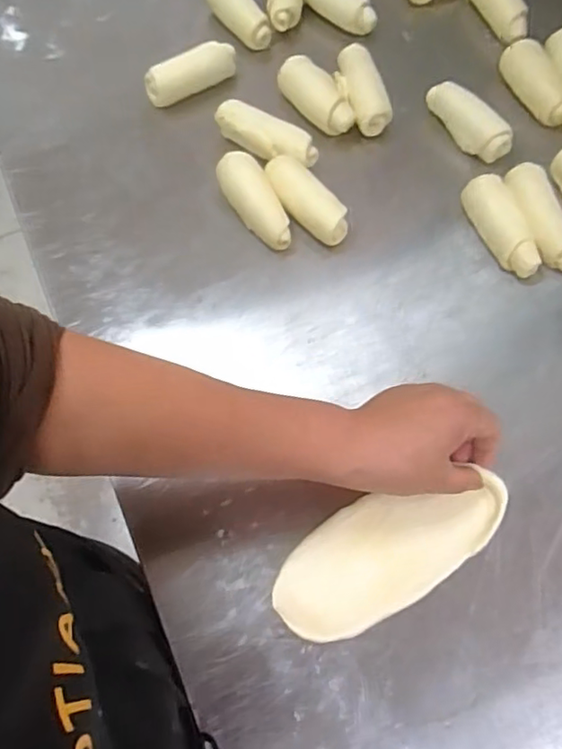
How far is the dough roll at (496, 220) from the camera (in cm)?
51.5
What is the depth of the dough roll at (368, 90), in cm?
58.7
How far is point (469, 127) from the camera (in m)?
0.56
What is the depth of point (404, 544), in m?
0.40
